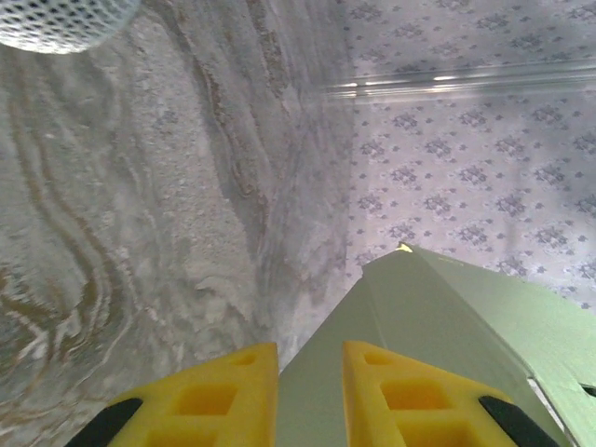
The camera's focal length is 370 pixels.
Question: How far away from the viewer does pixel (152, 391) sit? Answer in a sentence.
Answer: Measured from the camera, pixel (152, 391) is 66 millimetres away.

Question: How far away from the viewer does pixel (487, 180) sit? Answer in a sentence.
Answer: Measured from the camera, pixel (487, 180) is 692 millimetres away.

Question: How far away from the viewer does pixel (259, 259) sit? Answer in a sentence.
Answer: Measured from the camera, pixel (259, 259) is 272 millimetres away.

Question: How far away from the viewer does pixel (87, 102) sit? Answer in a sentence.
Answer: Measured from the camera, pixel (87, 102) is 123 millimetres away.

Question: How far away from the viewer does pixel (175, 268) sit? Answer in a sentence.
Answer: Measured from the camera, pixel (175, 268) is 174 millimetres away.

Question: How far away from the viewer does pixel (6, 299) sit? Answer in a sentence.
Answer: Measured from the camera, pixel (6, 299) is 100 millimetres away.

